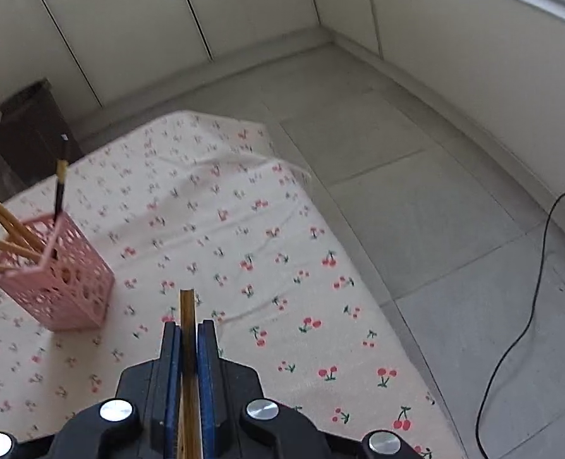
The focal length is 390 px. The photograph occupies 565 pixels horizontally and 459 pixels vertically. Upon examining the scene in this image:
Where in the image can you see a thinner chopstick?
(188, 312)

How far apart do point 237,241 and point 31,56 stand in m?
1.073

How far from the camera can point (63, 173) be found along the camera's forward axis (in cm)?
30.0

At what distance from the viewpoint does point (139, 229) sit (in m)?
0.415

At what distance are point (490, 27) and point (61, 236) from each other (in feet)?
2.298

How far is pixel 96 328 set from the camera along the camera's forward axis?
33.8 centimetres

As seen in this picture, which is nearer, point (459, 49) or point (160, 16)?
point (459, 49)

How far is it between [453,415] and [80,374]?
46.7 centimetres

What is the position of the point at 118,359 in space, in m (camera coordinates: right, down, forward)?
(-0.142, 0.117, 0.310)

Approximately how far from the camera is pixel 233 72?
1.266 m

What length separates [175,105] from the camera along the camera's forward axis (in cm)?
121.6

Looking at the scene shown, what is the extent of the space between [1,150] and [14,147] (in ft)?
0.180

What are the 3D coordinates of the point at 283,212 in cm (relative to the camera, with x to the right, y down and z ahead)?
(0.1, -1.8, 39.9)

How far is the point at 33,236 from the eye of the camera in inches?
12.55

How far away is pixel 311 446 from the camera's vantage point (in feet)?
0.214

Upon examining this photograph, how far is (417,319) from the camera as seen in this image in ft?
1.861

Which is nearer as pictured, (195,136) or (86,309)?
(86,309)

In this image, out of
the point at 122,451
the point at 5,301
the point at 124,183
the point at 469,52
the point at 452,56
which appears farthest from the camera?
the point at 452,56
